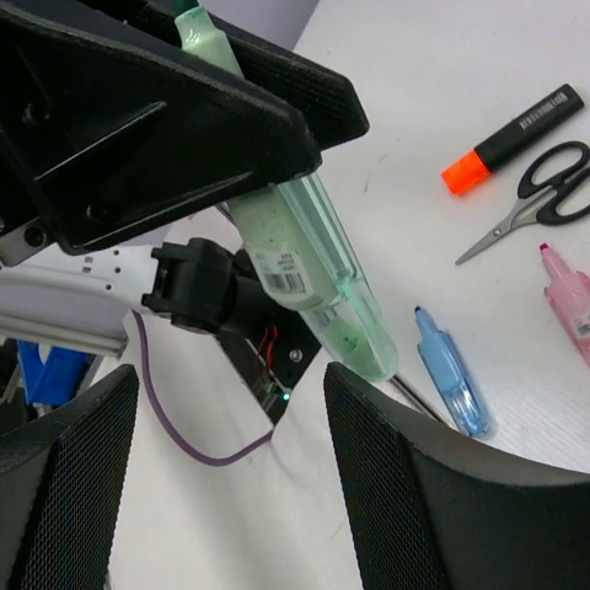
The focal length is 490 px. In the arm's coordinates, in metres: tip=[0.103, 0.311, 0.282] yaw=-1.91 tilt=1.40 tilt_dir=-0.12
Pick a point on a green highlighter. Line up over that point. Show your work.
Green highlighter: at (298, 246)
Going straight down, the gripper lands at: (572, 436)
Error right in the picture ≈ 0.047 m, ignoring height (the point only appears left of the landing spot because of the viewpoint)
Error up in the picture ≈ 0.013 m
Picture right, in the arm's axes = (cos(yaw), sin(yaw)) = (cos(-1.91), sin(-1.91)) = (-0.333, -0.943)
Picture up, in the arm's axes = (-sin(yaw), cos(yaw)) = (0.943, -0.333)
Move = error right × picture right + error up × picture up = 0.047 × (-0.333, -0.943) + 0.013 × (0.943, -0.333) = (-0.003, -0.049) m
New position = tip + move = (0.103, 0.311) + (-0.003, -0.049) = (0.100, 0.262) m
Distance to move = √((-0.003)² + (-0.049)²) = 0.049 m
Already lined up (within 0.02 m)? 0.049 ≥ 0.02, so no
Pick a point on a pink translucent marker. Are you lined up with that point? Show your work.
Pink translucent marker: at (574, 298)
Going straight down, the gripper lands at: (572, 436)
Error right in the picture ≈ 0.026 m
Error up in the picture ≈ 0.085 m
Picture right, in the arm's axes = (cos(yaw), sin(yaw)) = (cos(-1.91), sin(-1.91)) = (-0.333, -0.943)
Picture up, in the arm's axes = (-sin(yaw), cos(yaw)) = (0.943, -0.333)
Move = error right × picture right + error up × picture up = 0.026 × (-0.333, -0.943) + 0.085 × (0.943, -0.333) = (0.071, -0.053) m
New position = tip + move = (0.103, 0.311) + (0.071, -0.053) = (0.174, 0.258) m
Distance to move = √(0.071² + (-0.053)²) = 0.089 m
Lined up (within 0.02 m)? 0.089 ≥ 0.02, so no
